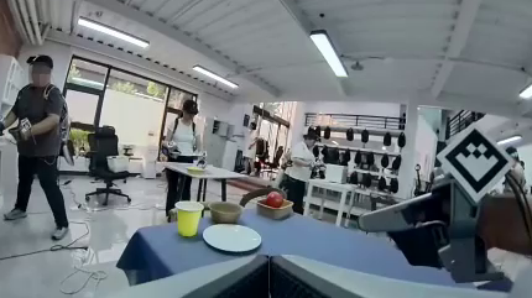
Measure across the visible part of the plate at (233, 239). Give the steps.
Physical size: about 14.5 cm
Edges: (204, 238), (260, 238)
Apparent size = 260 - 204 = 56 px
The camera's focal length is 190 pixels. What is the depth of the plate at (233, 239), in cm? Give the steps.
Depth = focal length * physical size / apparent size = 190 * 14.5 / 56 = 49.2 cm
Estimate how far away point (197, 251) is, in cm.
38.6
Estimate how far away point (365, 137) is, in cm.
331.1
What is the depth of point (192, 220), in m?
0.438
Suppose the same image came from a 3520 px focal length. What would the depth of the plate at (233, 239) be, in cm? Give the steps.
Depth = focal length * physical size / apparent size = 3520 * 14.5 / 56 = 911.4 cm
